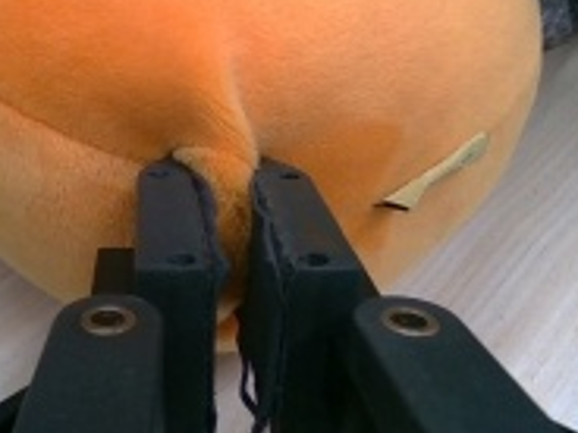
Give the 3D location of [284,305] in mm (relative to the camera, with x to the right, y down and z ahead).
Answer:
(-1, 10, 79)

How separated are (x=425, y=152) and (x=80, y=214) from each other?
0.058 metres

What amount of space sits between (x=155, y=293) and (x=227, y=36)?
4.0 centimetres

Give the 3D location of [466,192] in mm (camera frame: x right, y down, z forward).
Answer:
(33, -5, 141)

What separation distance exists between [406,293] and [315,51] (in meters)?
0.094

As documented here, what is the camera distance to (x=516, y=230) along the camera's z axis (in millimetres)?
202

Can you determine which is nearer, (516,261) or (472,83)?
(472,83)

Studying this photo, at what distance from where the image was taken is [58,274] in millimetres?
114

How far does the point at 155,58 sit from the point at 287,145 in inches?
0.96

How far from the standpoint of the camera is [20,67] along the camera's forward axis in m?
0.094

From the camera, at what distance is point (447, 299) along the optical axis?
0.183 meters

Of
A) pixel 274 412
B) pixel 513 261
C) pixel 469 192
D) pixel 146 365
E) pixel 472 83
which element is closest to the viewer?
pixel 146 365

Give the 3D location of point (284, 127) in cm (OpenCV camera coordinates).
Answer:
(-0.1, -1.3, 10.3)

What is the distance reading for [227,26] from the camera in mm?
96

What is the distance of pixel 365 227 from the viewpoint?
0.411ft

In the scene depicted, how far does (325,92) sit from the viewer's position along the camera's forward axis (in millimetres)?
102

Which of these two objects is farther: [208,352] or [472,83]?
[472,83]

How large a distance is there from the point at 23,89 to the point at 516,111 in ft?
0.296

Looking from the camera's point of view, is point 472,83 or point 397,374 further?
point 472,83

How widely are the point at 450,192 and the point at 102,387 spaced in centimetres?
9.0

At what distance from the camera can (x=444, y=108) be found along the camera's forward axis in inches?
4.56

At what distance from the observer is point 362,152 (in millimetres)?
112

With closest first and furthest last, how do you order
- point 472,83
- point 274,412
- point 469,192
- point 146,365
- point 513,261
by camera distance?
point 146,365 → point 274,412 → point 472,83 → point 469,192 → point 513,261
